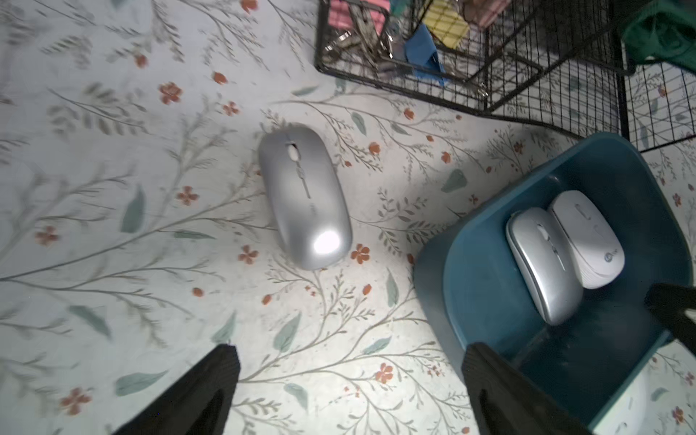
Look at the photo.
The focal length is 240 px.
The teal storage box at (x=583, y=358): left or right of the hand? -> Right.
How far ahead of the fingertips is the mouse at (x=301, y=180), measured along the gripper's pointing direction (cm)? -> 11.6 centimetres.
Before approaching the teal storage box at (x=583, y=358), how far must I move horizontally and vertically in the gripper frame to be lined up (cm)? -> 20.7 centimetres right and 11.1 centimetres down.
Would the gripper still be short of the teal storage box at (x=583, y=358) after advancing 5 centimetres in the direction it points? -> Yes.
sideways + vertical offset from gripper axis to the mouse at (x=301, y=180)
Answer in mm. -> 35 millimetres left and 27 millimetres up.
